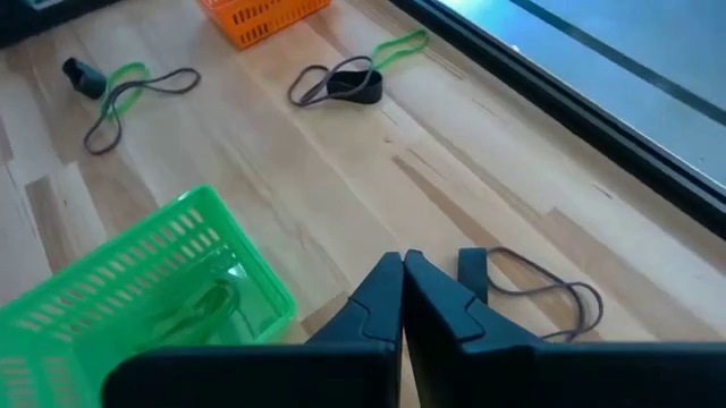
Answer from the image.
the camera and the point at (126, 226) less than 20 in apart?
Yes
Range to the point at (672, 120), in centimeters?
140.4
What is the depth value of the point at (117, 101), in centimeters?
36.5
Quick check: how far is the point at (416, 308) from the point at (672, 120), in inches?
70.3
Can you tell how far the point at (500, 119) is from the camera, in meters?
0.328
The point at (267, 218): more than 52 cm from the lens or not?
No
